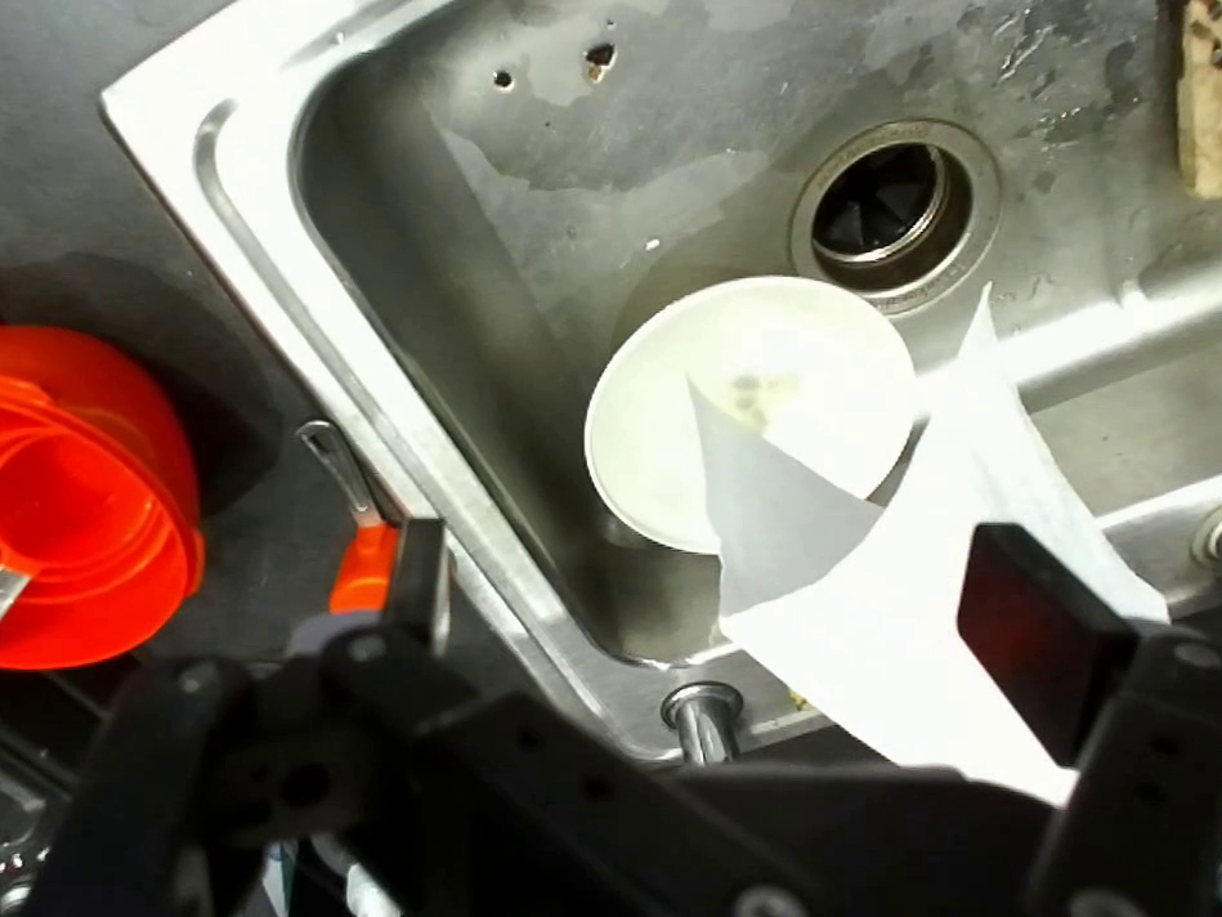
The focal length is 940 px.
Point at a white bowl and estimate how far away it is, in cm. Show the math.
Pixel: (789, 352)
Endpoints: (588, 466), (905, 346)
Apparent size = sqrt((905 - 588)^2 + (466 - 346)^2) = 339 px
Actual size: about 17.4 cm
Depth = focal length * actual size / apparent size = 940 * 17.4 / 339 = 48.2 cm
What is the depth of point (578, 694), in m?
0.542
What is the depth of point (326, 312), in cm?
38.4
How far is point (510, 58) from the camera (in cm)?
45.3
